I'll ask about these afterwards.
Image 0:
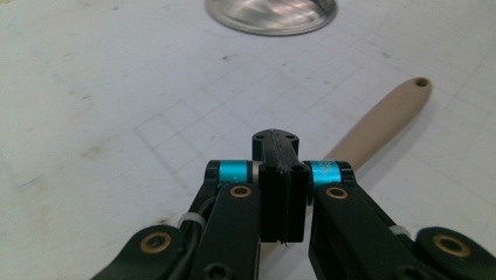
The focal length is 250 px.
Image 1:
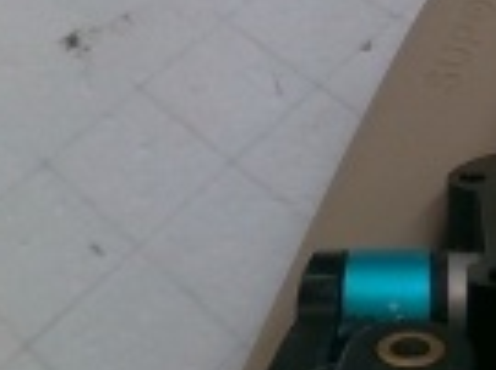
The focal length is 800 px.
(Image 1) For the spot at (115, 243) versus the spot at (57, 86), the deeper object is the spot at (57, 86).
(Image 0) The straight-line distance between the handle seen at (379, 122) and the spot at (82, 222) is 18.6 centimetres.
